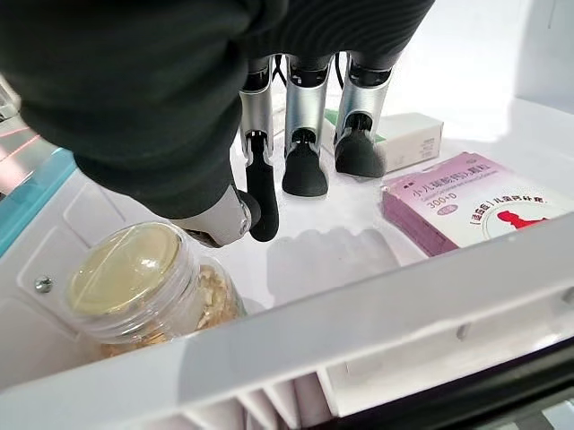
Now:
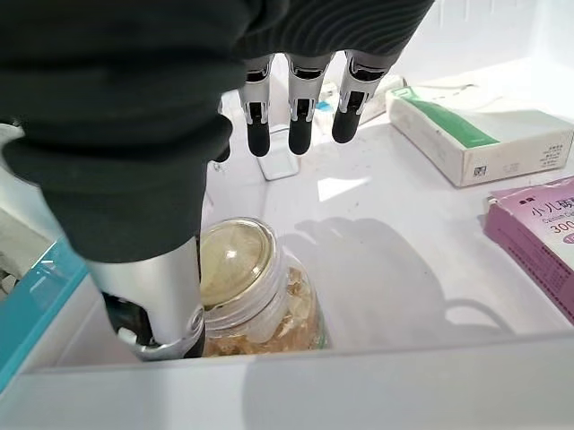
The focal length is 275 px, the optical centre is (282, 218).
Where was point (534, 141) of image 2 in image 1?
[412, 137]
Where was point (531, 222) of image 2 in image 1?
[413, 202]
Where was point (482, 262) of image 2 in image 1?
[383, 241]
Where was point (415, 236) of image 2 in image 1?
[329, 228]
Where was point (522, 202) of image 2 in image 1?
[405, 186]
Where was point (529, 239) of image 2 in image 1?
[413, 216]
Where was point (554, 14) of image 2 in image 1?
[423, 32]
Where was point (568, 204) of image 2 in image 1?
[439, 184]
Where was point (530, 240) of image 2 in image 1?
[414, 217]
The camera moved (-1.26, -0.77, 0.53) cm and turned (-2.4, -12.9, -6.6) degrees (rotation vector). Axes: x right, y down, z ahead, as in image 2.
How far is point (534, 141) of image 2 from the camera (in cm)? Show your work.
Match in image 1: (412, 137)
Lens distortion: small
Without the rotation = (412, 137) rotated by (2.4, 12.9, 6.6) degrees = (512, 133)
Disparity in x = 512 - 534 = -22 px
Pixels from centre = 512 - 282 = 230 px
Depth = (focal length × move right - pixels from centre × move ahead) / disparity = (275 × (-1.26) - 230 × 0.53) / (-22) = (-346.5 - 121.9) / (-22) = -468.4 / (-22) = 21.3 cm
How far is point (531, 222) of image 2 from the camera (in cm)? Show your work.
Match in image 1: (413, 202)
Lens distortion: small
Without the rotation = (413, 202) rotated by (2.4, 12.9, 6.6) degrees = (502, 209)
Disparity in x = 502 - 531 = -29 px
Pixels from centre = 502 - 282 = 220 px
Depth = (focal length × move right - pixels from centre × move ahead) / disparity = (275 × (-1.26) - 220 × 0.53) / (-29) = (-346.5 - 116.6) / (-29) = -463.1 / (-29) = 16.0 cm
